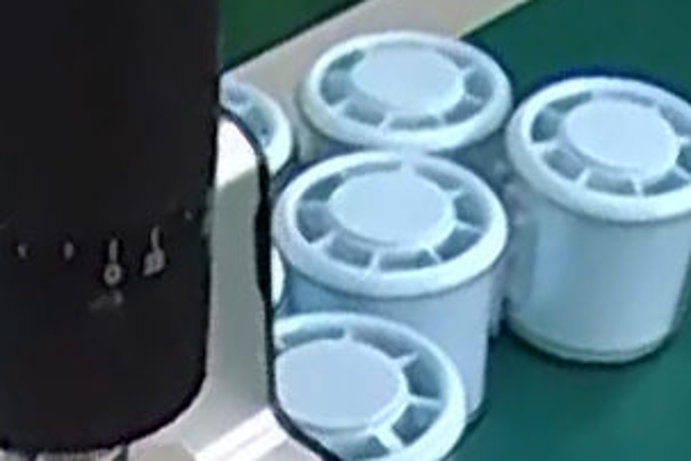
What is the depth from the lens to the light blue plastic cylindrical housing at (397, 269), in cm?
44.5
